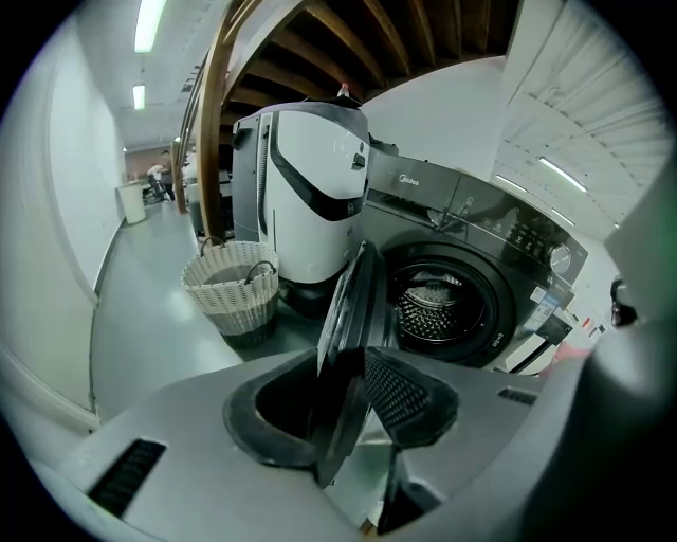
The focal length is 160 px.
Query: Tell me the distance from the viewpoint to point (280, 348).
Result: 75.3 centimeters.
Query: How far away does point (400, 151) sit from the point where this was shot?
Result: 134.0 centimeters.
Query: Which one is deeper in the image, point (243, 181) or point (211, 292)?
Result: Point (243, 181).
